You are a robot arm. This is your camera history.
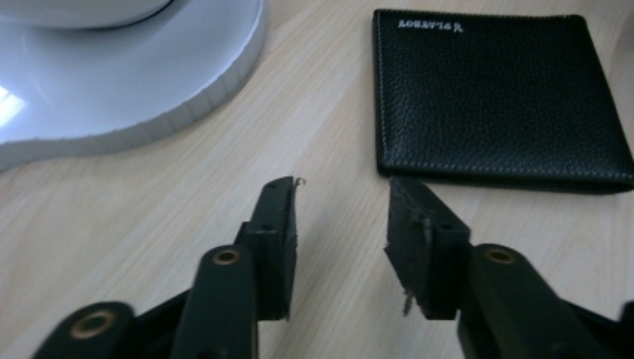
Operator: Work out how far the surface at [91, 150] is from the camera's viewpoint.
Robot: 14.1 centimetres
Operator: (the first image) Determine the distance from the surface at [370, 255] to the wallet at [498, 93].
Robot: 9.7 centimetres
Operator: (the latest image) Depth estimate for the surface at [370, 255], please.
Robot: 13.5 centimetres
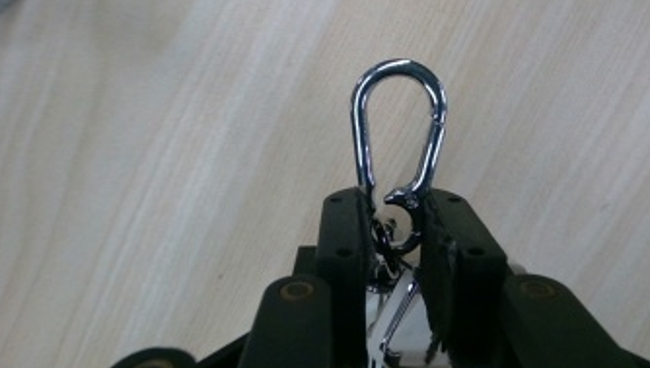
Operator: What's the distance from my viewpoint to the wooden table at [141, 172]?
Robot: 16.7 centimetres
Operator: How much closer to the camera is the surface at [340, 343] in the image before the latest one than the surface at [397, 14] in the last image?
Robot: 3.6 centimetres
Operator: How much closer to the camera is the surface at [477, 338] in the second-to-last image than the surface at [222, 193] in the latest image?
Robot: 10.0 centimetres
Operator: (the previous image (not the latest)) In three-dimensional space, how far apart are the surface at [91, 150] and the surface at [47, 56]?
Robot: 5.1 centimetres
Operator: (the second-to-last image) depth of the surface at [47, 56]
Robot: 14.8 centimetres
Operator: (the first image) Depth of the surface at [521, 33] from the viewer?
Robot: 16.6 centimetres
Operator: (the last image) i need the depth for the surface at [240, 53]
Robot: 16.2 centimetres
